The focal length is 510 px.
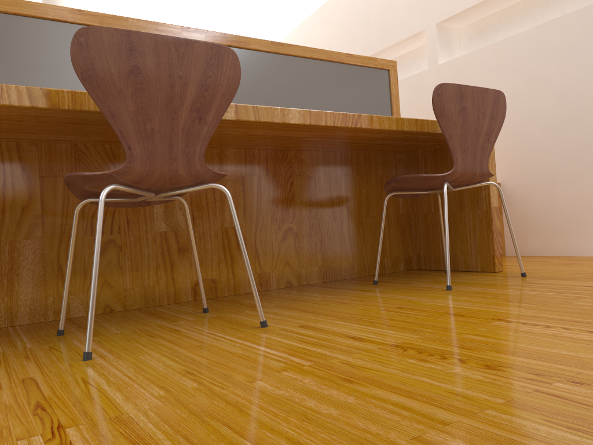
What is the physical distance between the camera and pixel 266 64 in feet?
6.97

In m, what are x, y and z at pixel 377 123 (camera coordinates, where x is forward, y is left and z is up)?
(1.77, -0.28, 0.34)

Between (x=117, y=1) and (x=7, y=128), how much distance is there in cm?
566

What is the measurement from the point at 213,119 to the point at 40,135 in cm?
61

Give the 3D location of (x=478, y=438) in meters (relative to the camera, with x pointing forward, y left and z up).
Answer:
(0.54, -0.19, -0.23)

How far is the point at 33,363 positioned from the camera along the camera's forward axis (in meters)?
1.04

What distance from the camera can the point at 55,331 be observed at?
1397 millimetres

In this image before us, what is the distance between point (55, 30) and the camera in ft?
5.55

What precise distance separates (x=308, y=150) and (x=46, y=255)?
3.52 feet

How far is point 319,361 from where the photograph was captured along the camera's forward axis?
2.94 ft

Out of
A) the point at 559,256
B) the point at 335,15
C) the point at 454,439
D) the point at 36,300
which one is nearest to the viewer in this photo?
the point at 454,439

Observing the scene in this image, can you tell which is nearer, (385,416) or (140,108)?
(385,416)

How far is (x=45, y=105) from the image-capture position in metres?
1.21

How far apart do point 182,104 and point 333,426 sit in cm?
82

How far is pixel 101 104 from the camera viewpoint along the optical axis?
1.09m

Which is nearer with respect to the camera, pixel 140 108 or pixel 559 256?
pixel 140 108

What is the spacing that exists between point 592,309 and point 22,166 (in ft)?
5.31

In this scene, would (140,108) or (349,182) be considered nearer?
(140,108)

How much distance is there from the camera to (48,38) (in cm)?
168

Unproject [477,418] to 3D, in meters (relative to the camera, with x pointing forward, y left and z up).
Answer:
(0.59, -0.21, -0.23)

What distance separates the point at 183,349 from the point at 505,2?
9.42ft

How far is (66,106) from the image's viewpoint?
1.23 m

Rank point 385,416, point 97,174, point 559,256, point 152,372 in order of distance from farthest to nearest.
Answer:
1. point 559,256
2. point 97,174
3. point 152,372
4. point 385,416
